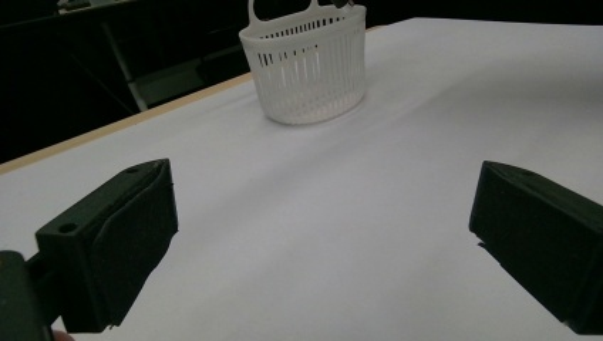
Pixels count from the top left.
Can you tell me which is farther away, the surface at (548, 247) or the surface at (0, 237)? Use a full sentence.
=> Looking at the surface at (548, 247) and the surface at (0, 237), the one further back is the surface at (0, 237).
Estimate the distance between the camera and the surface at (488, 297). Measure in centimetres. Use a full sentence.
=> As far as I can tell, the surface at (488, 297) is 15.8 cm from the camera.
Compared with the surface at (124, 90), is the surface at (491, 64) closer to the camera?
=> Yes
